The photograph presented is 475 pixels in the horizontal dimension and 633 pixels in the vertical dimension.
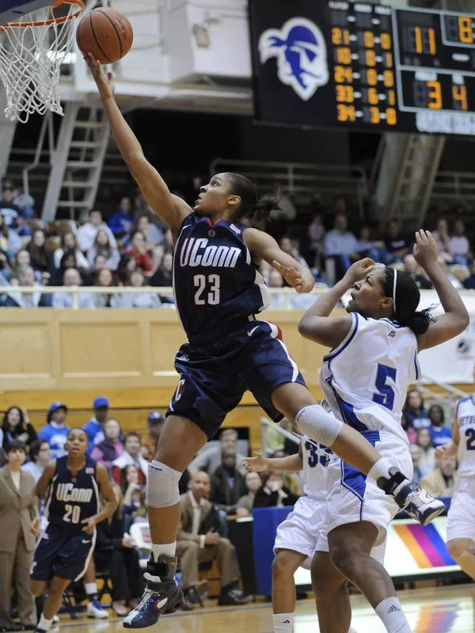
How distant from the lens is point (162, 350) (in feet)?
51.1

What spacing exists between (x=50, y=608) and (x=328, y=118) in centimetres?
941

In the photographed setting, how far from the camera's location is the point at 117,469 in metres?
12.4

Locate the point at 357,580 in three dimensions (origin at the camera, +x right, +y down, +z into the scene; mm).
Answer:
(568, 1250, 5301)

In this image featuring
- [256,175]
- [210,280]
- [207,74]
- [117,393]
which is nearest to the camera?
[210,280]

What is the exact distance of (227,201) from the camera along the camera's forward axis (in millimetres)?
5988

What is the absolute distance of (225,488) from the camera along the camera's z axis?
1303 centimetres

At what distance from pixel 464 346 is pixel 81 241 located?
236 inches

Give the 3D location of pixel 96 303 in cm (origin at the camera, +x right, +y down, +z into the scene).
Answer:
(-195, -18, 1552)

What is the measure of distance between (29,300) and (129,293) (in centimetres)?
138

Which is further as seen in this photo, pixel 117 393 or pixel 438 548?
pixel 117 393

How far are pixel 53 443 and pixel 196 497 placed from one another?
1.80m

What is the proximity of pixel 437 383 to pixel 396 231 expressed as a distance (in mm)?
4643

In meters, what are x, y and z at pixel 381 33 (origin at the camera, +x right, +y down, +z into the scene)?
(2.17, -4.27, 16.91)

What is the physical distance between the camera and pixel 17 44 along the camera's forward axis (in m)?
7.90

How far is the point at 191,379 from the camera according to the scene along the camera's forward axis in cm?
571

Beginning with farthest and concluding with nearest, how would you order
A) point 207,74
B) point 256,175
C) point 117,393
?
point 256,175 > point 207,74 > point 117,393

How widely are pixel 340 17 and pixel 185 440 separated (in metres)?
12.4

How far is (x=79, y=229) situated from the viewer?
17.1 meters

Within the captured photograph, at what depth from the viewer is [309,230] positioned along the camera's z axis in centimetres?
2070

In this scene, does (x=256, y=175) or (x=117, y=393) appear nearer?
(x=117, y=393)

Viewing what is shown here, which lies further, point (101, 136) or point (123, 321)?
point (101, 136)

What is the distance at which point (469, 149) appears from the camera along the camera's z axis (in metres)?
25.8
